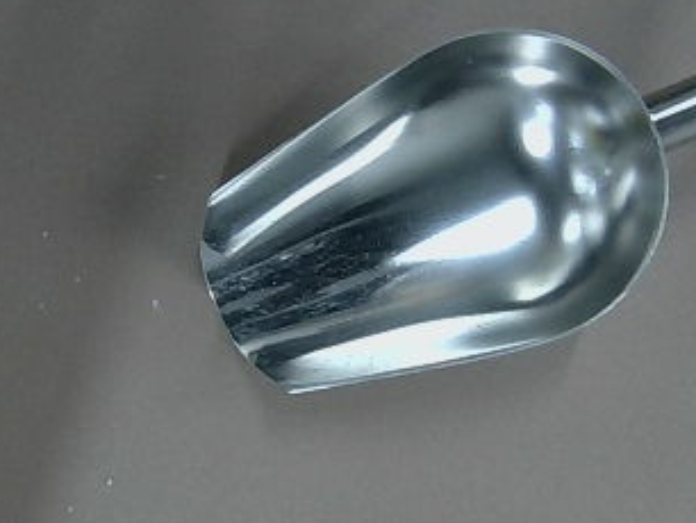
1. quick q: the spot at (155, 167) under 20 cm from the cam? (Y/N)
N.
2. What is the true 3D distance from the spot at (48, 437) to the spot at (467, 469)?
About 14.4 cm.
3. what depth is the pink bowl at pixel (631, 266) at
Pink bowl not visible.
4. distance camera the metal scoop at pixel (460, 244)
About 34.5 cm.
